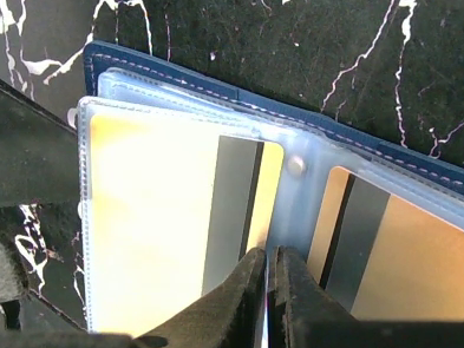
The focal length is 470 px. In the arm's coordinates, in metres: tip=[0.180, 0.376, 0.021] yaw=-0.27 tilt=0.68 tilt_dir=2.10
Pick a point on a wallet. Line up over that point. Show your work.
Wallet: at (202, 169)
Where the gripper would land: (268, 254)
Error right in the image ≈ -0.019 m
Error up in the image ≈ 0.027 m
Image right, in the arm's axes = (cos(yaw), sin(yaw)) = (cos(-0.27), sin(-0.27)) = (0.964, -0.267)
Image up, in the arm's axes = (-sin(yaw), cos(yaw)) = (0.267, 0.964)
Move = error right · image right + error up · image up = -0.019 · (0.964, -0.267) + 0.027 · (0.267, 0.964) = (-0.011, 0.031) m
Target = tip + move = (0.180, 0.376) + (-0.011, 0.031) = (0.169, 0.407) m
Distance to move = √((-0.011)² + 0.031²) = 0.033 m
Lined up before moving (within 0.02 m)? 0.033 ≥ 0.02, so no
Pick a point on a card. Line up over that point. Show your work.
Card: at (183, 191)
Where the gripper would land: (268, 254)
Error right in the image ≈ -0.027 m
Error up in the image ≈ 0.018 m
Image right, in the arm's axes = (cos(yaw), sin(yaw)) = (cos(-0.27), sin(-0.27)) = (0.964, -0.267)
Image up, in the arm's axes = (-sin(yaw), cos(yaw)) = (0.267, 0.964)
Move = error right · image right + error up · image up = -0.027 · (0.964, -0.267) + 0.018 · (0.267, 0.964) = (-0.021, 0.025) m
Target = tip + move = (0.180, 0.376) + (-0.021, 0.025) = (0.159, 0.401) m
Distance to move = √((-0.021)² + 0.025²) = 0.033 m
Lined up before moving (within 0.02 m)? 0.033 ≥ 0.02, so no
